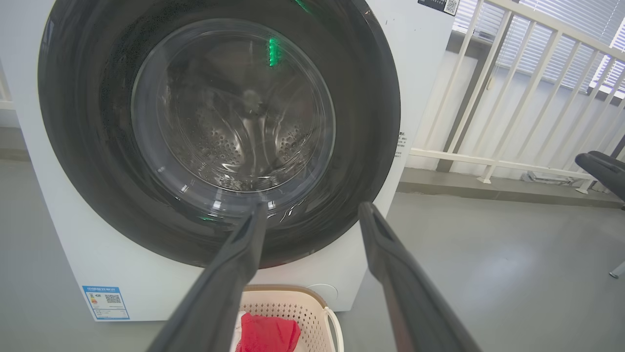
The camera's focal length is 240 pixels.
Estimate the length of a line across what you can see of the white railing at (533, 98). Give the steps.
Physical size ≈ 85.5 cm
Edge pixels: (507, 168), (563, 23)
Apparent size = √((563 − 507)² + (168 − 23)²) = 155 px
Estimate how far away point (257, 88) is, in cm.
37.2
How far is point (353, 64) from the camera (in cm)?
32.8
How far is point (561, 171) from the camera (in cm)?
158.1
